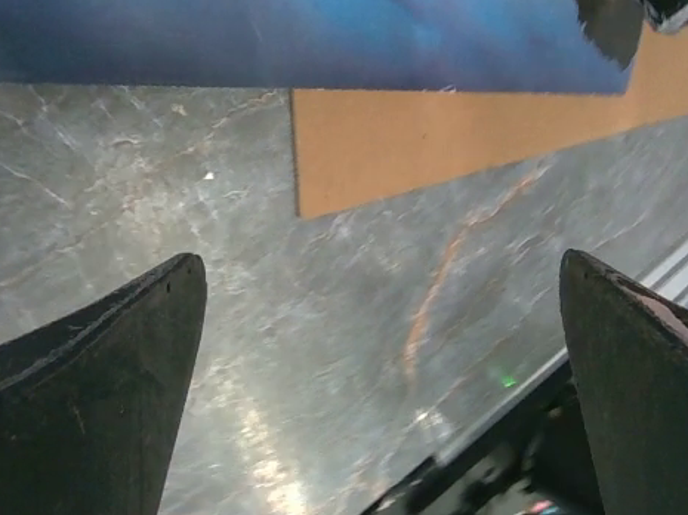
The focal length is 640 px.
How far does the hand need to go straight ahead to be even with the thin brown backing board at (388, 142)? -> 9.2 cm
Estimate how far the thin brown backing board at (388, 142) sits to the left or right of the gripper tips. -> right by 0.3 cm
